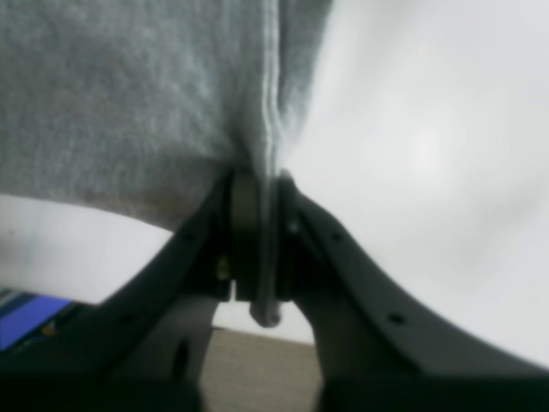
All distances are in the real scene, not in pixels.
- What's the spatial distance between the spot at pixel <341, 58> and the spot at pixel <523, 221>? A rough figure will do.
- 11 centimeters.
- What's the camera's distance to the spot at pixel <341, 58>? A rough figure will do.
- 13 centimeters.
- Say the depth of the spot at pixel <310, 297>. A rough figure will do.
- 9 centimeters.
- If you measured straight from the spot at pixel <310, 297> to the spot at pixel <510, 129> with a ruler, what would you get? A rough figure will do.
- 12 centimeters.
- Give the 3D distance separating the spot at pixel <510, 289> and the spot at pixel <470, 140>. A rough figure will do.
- 8 centimeters.
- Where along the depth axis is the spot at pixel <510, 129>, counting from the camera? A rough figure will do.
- 13 centimeters.
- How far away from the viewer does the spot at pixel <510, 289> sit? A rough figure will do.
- 15 centimeters.
